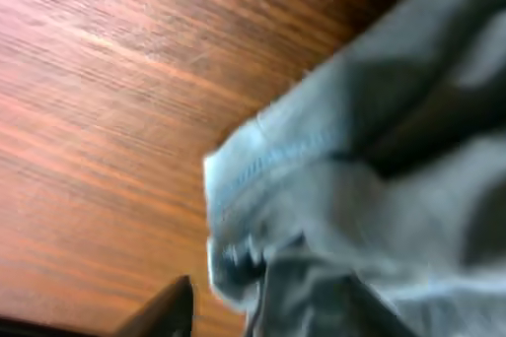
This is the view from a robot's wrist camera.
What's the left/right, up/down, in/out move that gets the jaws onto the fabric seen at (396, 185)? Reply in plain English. 0.030 m right, 0.037 m up and 0.004 m back in the gripper frame.
